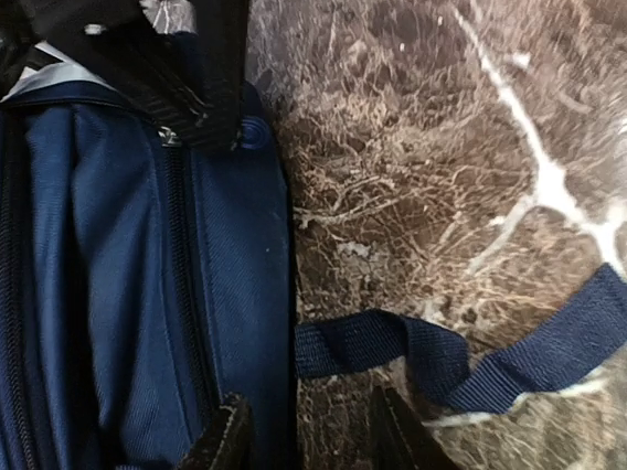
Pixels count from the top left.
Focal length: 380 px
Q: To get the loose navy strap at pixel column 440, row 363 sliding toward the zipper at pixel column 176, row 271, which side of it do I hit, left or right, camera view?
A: right
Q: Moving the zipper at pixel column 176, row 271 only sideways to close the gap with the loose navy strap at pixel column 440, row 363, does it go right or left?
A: right
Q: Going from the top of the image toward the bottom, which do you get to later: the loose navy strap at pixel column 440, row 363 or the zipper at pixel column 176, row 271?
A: the loose navy strap
